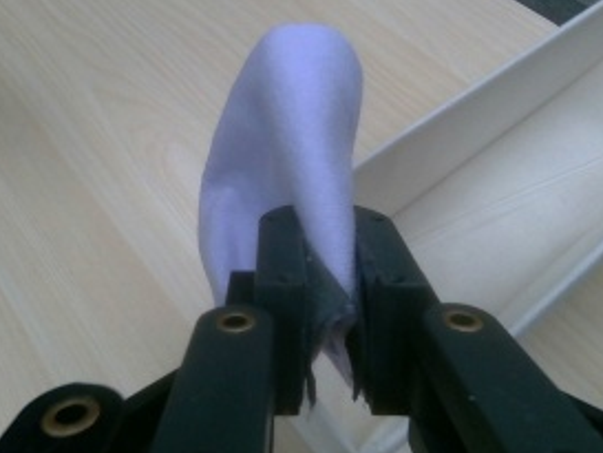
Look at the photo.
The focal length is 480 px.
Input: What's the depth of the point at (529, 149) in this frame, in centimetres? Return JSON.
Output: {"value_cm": 36.1}
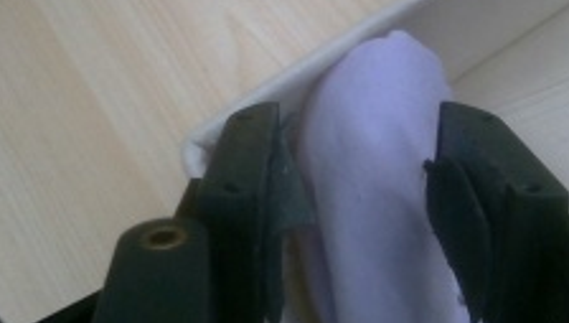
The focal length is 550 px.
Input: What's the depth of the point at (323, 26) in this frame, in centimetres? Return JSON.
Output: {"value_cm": 24.2}
